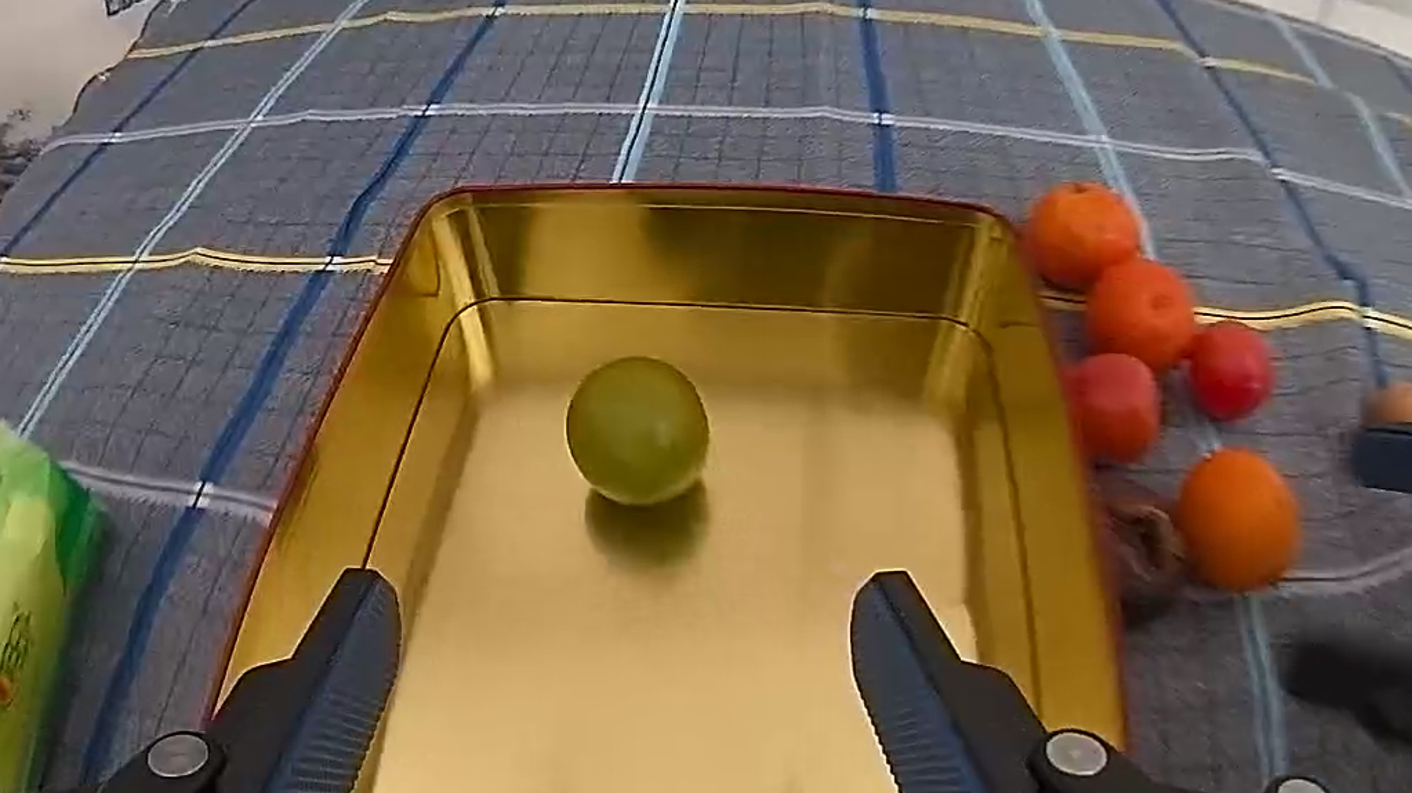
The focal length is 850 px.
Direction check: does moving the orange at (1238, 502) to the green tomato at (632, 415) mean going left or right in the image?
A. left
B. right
A
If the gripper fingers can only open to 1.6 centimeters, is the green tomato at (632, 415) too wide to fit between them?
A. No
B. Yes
B
